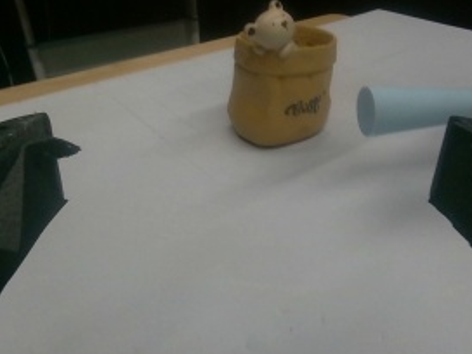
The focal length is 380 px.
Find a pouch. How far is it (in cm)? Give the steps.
Location: (285, 89)
Edges: (232, 80), (329, 91)
Size in the image = √((329 - 232)² + (91 - 80)²) = 98 px
Actual size ≈ 10.1 cm
Depth = focal length × actual size / size in the image = 380 × 10.1 / 98 = 39.2 cm
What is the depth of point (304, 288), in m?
0.241
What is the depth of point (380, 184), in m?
0.329
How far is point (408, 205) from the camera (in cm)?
30.7
